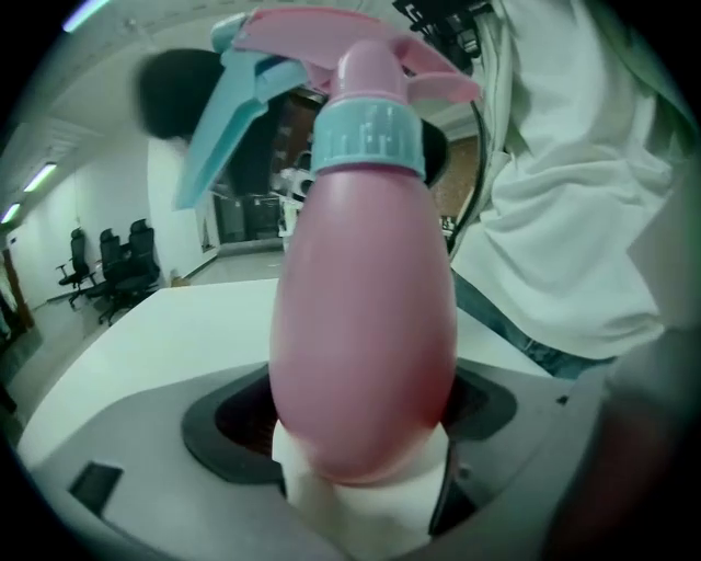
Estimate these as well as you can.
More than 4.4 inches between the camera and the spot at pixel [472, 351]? Yes
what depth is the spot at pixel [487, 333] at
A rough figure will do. 23 centimeters from the camera.
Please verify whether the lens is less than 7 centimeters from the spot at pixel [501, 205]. No
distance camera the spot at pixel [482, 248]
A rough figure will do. I'd say 23 centimeters.
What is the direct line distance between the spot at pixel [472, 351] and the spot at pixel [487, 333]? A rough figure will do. I get 6 centimeters.
